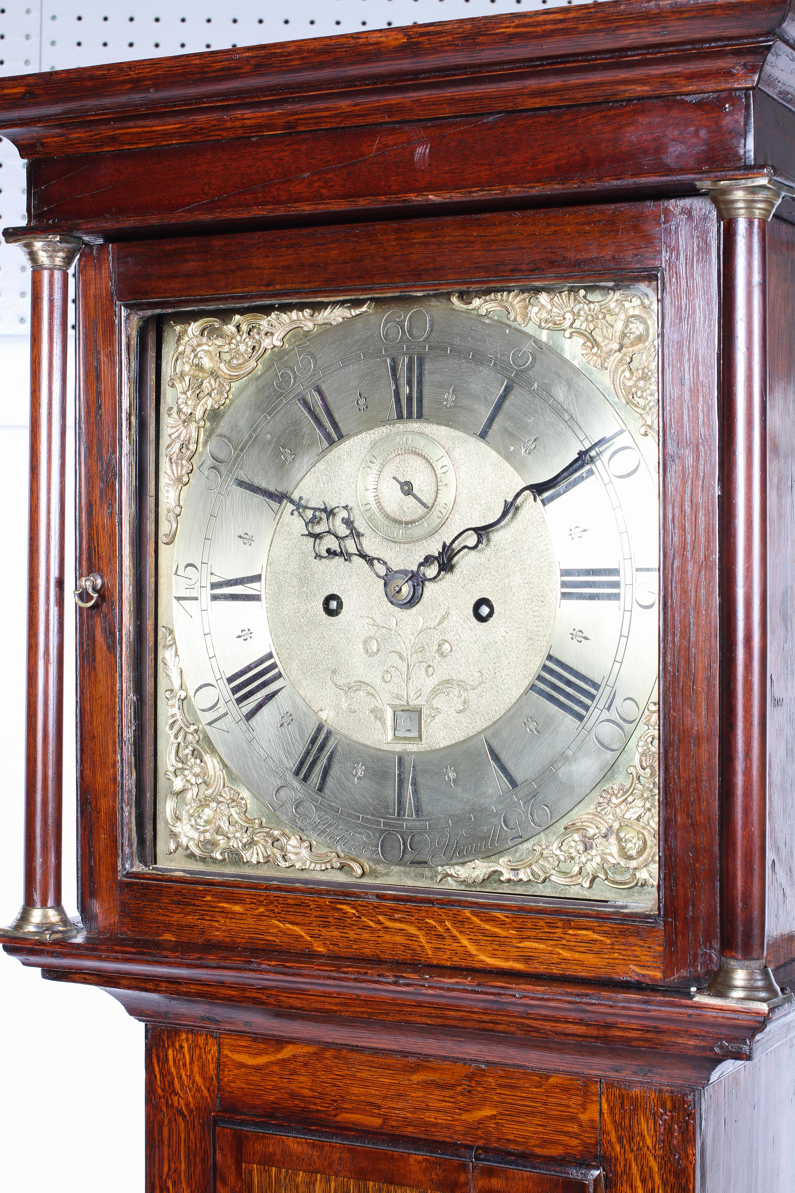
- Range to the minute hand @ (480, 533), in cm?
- about 114.0 cm
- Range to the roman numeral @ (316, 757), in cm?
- about 117.2 cm
